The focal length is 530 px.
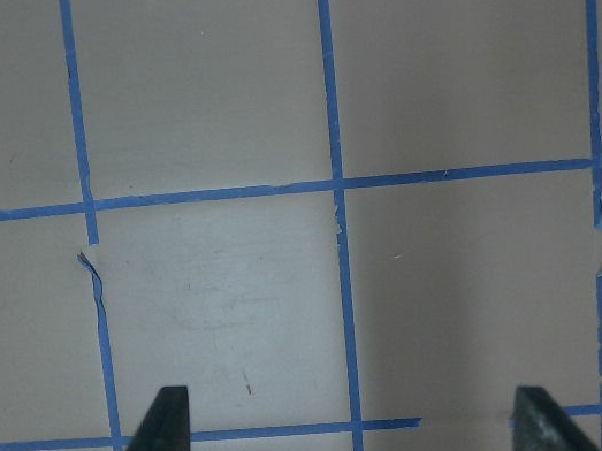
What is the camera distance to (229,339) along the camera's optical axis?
0.528 m

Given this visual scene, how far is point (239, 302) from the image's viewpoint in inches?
20.57

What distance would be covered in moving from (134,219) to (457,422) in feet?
1.224

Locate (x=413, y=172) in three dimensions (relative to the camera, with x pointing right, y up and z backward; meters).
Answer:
(0.106, 0.050, -0.498)

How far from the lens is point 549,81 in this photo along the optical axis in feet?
1.581

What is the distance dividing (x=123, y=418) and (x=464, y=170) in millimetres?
414

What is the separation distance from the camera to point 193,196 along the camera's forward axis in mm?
510

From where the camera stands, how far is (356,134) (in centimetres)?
49.6

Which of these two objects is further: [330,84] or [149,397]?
[149,397]

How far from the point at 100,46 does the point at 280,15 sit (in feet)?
0.562

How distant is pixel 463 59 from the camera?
19.00 inches

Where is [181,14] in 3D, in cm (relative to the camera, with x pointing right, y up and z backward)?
(-11.1, 19.6, -48.9)

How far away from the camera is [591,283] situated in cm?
50.4

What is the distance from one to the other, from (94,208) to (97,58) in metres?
0.143

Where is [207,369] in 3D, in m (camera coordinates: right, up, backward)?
(-0.092, -0.143, -0.533)

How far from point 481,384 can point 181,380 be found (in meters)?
0.295

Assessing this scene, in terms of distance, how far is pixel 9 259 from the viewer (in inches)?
20.75

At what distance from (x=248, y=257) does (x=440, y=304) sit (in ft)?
0.625

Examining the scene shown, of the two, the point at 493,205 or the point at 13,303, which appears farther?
the point at 13,303

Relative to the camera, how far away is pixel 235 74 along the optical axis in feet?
1.618

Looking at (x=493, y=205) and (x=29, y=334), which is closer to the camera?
(x=493, y=205)
